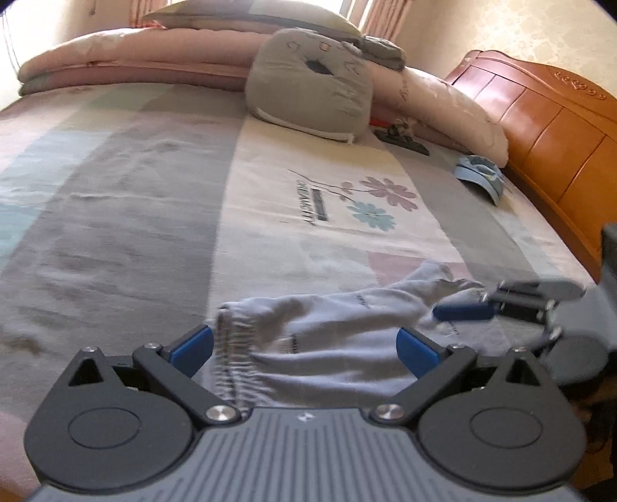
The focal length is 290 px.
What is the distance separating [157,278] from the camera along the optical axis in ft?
0.75

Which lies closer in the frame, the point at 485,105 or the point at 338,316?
the point at 338,316

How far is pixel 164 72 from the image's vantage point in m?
0.63

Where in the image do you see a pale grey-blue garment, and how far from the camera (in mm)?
[331, 328], 218 mm

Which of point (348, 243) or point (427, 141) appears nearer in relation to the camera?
point (348, 243)

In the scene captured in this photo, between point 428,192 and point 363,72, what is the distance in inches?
14.40

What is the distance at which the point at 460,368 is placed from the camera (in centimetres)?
7.9

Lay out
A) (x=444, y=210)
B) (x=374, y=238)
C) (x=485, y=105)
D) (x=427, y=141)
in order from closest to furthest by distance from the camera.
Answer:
(x=374, y=238) → (x=444, y=210) → (x=427, y=141) → (x=485, y=105)

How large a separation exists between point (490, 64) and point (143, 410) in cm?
193.2

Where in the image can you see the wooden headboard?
(540, 128)

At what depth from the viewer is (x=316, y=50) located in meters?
0.58

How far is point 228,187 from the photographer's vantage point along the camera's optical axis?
0.35m

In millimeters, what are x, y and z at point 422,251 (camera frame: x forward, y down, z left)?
(375, -12, -161)

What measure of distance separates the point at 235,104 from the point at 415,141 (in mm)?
552

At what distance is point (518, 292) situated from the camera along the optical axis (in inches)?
7.41

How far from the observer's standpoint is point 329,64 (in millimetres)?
595

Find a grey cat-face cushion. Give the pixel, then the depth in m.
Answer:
[308, 80], 0.559 m

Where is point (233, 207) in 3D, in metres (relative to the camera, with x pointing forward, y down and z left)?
(0.323, -0.062, 0.084)

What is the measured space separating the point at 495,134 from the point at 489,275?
86.1cm

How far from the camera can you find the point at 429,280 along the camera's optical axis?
30.3 centimetres
